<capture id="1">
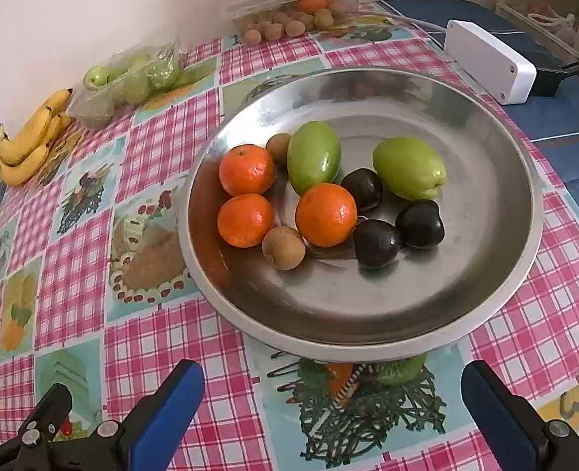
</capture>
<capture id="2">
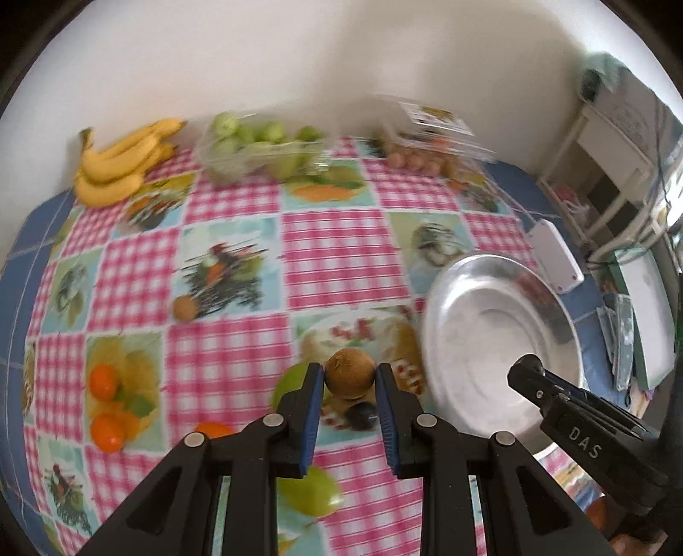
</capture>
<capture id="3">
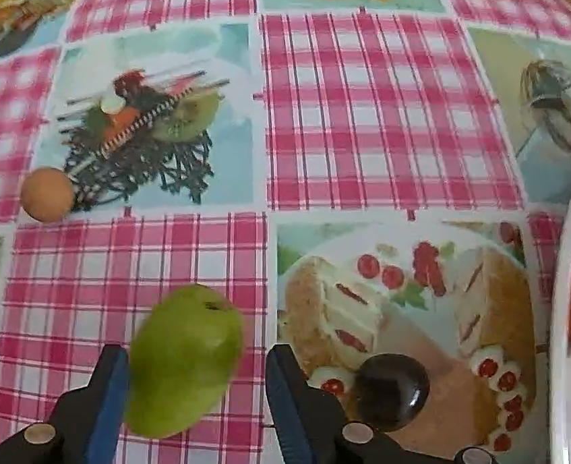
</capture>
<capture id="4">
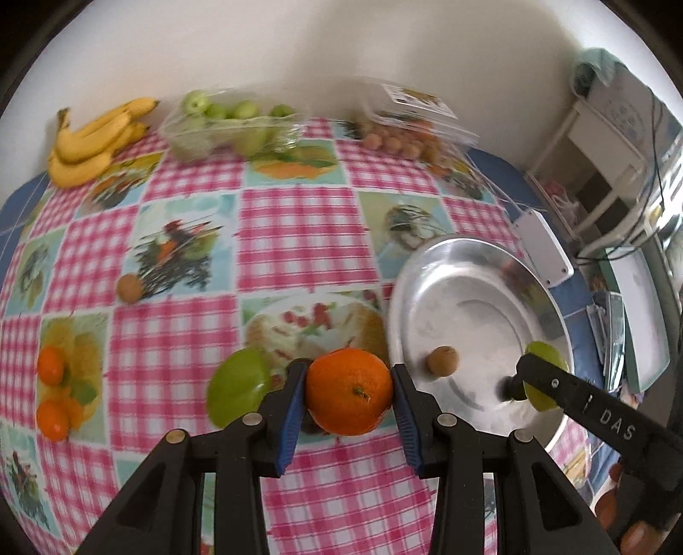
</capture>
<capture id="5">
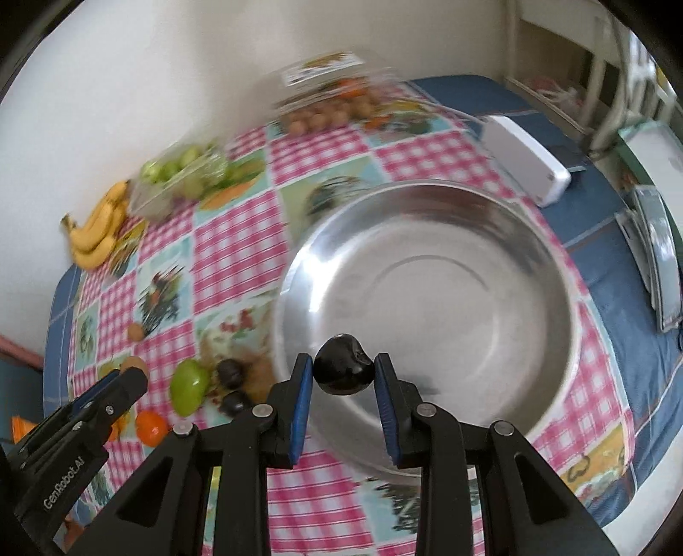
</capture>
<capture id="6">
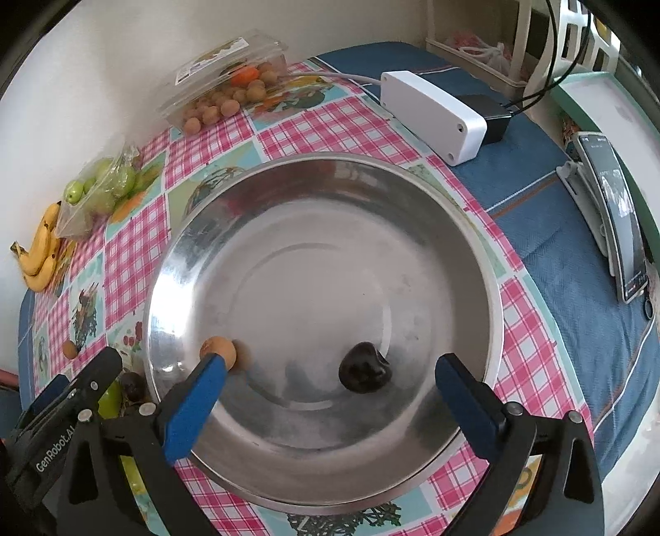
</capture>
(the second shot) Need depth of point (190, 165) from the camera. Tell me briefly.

Approximately 316 mm.

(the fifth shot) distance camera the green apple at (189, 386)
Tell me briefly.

Maybe 187 mm.

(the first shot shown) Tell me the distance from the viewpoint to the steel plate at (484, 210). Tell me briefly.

About 174 mm.

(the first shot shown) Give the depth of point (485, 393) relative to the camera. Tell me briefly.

I'd say 72 mm.

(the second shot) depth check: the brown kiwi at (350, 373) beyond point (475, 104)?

Nope.

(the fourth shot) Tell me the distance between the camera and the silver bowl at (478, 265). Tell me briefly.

The camera is 258 mm from the silver bowl at (478, 265).

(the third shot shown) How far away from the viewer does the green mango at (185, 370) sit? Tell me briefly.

It's about 97 mm away.

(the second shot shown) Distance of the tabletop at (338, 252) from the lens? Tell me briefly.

272 mm from the camera.

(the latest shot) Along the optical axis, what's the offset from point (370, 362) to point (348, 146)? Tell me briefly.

Point (348, 146) is farther by 80 mm.

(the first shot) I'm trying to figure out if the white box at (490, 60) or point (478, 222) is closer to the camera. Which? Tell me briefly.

Point (478, 222).

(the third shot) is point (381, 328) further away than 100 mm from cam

Yep.

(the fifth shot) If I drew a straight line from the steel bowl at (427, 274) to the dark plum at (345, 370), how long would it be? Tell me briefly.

Just about 130 mm.

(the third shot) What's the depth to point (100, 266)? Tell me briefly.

About 163 mm from the camera.

